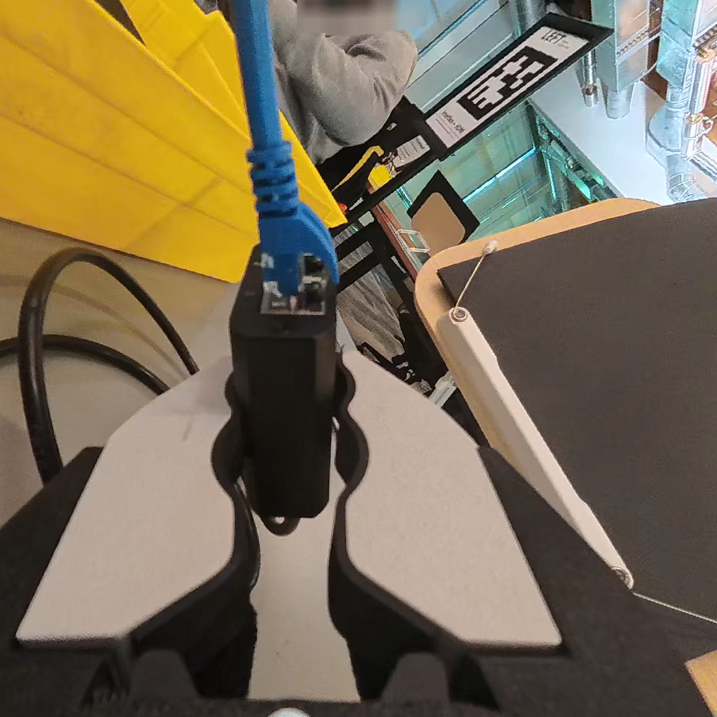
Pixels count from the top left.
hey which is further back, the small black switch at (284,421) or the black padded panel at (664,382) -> the black padded panel
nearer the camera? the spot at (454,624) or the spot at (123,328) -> the spot at (454,624)
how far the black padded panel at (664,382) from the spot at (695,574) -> about 5.0 inches
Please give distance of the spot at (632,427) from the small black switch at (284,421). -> about 12.3 inches
